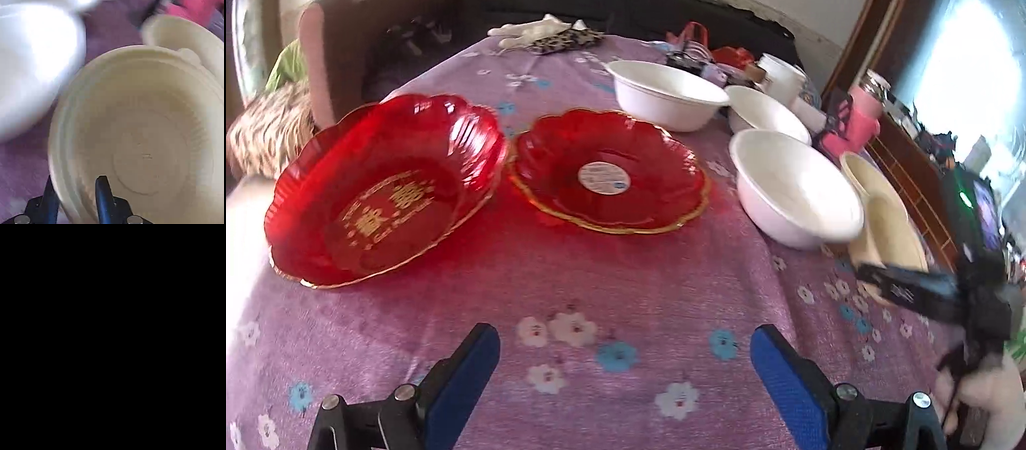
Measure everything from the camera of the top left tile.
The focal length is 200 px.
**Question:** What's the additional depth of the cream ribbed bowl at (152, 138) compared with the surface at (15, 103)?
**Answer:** 5.6 centimeters

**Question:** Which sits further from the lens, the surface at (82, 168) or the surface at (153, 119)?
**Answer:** the surface at (153, 119)

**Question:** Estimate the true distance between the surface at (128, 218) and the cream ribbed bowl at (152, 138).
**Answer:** 9.0 centimeters

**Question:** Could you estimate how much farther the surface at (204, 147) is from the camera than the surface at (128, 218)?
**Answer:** 8.0 centimeters

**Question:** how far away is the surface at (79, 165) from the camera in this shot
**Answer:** 11.7 centimeters

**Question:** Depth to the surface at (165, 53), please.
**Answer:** 14.9 centimeters

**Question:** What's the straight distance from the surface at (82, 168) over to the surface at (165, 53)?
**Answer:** 10.3 centimeters

